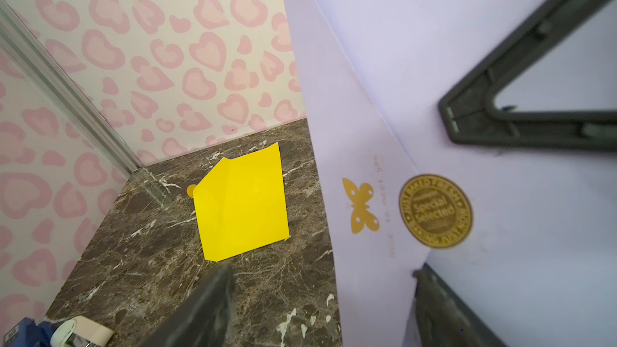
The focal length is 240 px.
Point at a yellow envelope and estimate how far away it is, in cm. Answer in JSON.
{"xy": [239, 194], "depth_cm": 43.2}
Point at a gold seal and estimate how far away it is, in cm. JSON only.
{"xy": [435, 208], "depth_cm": 8.0}
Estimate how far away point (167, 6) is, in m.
0.437
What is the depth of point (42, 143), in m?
0.433
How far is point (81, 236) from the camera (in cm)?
46.1
